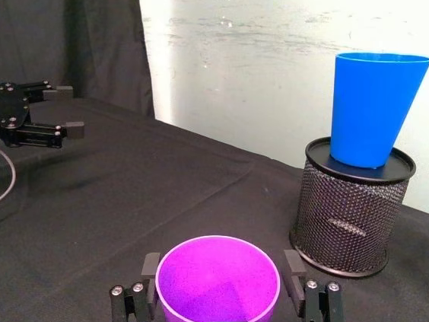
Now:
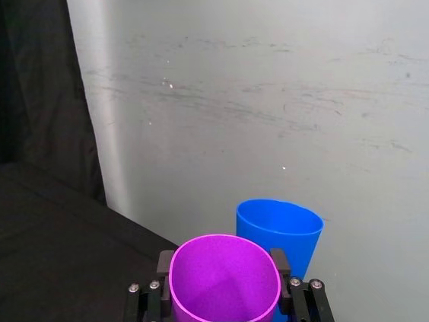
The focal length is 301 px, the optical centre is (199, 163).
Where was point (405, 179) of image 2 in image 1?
out of view
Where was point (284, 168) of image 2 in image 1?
hidden
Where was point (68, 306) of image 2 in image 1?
[159, 182]
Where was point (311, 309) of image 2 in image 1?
on the gripper
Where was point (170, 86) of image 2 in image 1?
[229, 25]
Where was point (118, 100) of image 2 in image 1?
[173, 46]
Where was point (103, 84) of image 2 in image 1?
[160, 30]
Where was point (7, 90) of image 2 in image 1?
[77, 27]
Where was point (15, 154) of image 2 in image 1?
[81, 92]
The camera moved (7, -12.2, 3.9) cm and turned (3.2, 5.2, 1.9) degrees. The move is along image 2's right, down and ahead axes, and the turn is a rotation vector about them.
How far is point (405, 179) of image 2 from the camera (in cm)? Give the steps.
Match in image 1: out of view, so can't triangulate
Depth by eye ≈ 50.8 cm
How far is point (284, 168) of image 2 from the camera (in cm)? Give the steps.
Match in image 1: hidden, so can't triangulate
Depth by eye ≈ 64.3 cm
